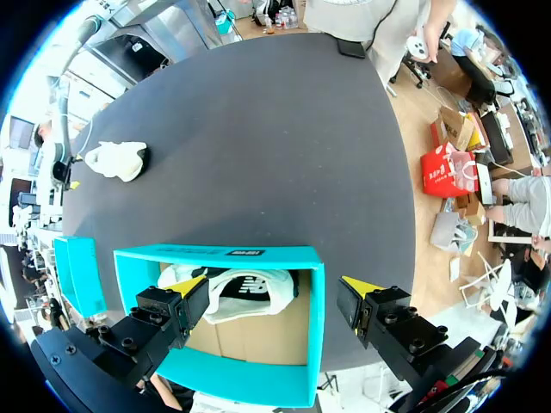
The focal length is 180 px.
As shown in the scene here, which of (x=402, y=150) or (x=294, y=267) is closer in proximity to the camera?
(x=294, y=267)

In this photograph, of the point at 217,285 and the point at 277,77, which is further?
the point at 277,77

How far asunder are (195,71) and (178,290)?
0.617 metres

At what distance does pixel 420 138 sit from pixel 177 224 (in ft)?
5.285

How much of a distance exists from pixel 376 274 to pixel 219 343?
15.25 inches

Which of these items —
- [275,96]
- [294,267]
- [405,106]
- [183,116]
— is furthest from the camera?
[405,106]

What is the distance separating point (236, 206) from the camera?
35.8 centimetres

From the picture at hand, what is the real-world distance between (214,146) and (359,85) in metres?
0.387

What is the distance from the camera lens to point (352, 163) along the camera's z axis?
1.092 feet

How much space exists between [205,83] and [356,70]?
42.0 centimetres

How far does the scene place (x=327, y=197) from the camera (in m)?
0.335

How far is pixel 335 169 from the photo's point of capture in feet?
1.105

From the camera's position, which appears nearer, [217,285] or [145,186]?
[217,285]

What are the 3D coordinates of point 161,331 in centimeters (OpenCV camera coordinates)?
(-4.3, 4.6, 4.8)

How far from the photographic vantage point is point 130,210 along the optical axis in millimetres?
404

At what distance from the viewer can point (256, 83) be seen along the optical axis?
1.229ft

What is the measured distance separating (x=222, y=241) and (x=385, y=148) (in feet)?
1.308

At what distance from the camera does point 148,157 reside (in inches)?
15.98

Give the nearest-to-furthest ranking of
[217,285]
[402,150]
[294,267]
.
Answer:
1. [294,267]
2. [217,285]
3. [402,150]

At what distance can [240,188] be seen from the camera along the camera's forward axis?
360 mm

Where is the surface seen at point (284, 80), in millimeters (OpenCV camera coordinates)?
(26, -320, 365)

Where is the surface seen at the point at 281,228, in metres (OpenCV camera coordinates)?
(0.013, 0.034, 0.343)

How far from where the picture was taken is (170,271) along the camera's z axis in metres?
0.294
